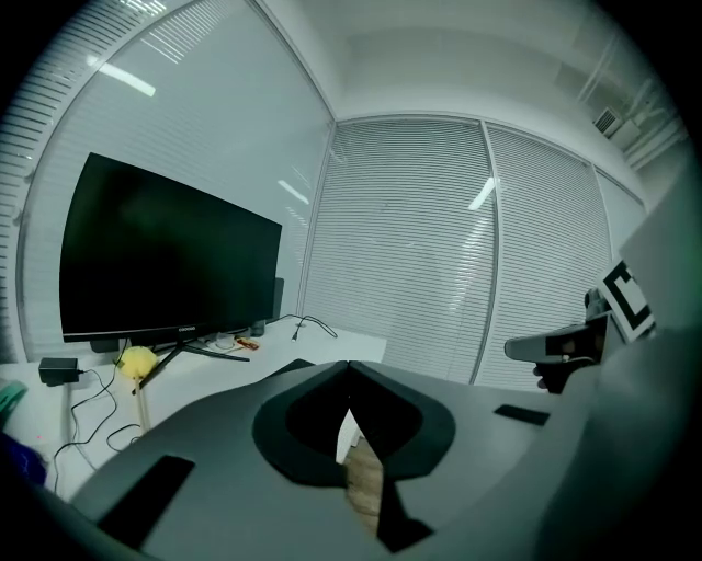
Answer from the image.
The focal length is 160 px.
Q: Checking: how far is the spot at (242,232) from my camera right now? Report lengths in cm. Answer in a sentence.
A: The camera sees the spot at (242,232) at a depth of 43.5 centimeters.
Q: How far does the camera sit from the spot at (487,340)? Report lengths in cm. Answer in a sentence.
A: From the lens, the spot at (487,340) is about 72.8 centimeters away.
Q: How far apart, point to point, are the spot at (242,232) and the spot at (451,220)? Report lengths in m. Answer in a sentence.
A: The estimated distance from the spot at (451,220) to the spot at (242,232) is 0.998 meters.
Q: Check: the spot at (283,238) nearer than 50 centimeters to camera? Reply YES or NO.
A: NO
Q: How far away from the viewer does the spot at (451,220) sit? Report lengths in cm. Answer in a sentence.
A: The distance from the camera to the spot at (451,220) is 81.8 centimeters.
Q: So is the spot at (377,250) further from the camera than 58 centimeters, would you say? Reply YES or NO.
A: YES
